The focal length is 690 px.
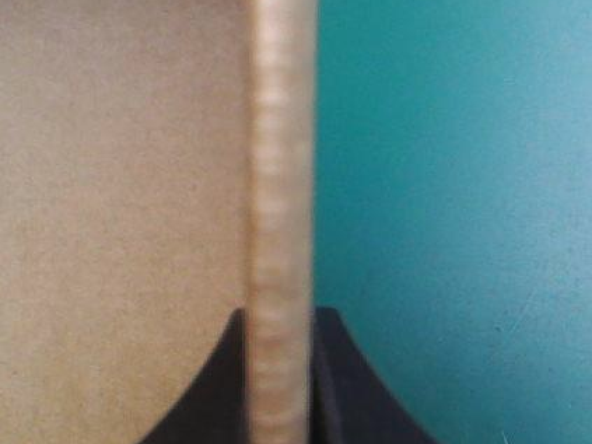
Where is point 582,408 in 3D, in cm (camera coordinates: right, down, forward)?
(14.0, 9.0, 35.1)

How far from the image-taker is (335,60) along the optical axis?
1.572 feet

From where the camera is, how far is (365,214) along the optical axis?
43.3 centimetres

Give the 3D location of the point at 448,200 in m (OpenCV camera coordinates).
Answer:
(0.091, -0.013, 0.414)

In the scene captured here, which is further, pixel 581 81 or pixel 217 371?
pixel 581 81

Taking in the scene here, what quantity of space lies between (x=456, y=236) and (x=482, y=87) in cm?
9.7

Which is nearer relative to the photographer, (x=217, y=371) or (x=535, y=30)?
(x=217, y=371)

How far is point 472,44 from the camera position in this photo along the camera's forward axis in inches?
17.32

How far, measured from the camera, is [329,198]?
1.469 ft

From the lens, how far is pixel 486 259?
0.394 m

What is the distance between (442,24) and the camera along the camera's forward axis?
1.487ft

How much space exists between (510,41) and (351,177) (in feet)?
0.424

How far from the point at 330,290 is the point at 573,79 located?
18.9 centimetres

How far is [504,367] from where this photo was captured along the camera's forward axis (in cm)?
37.2

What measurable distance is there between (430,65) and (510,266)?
0.470ft

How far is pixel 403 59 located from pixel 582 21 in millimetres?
109

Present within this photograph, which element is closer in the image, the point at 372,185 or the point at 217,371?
the point at 217,371

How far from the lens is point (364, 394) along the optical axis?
0.299 feet

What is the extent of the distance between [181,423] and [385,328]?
330 mm

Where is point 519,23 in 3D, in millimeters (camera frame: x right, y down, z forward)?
(140, -124, 430)

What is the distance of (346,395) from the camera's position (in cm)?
9.1
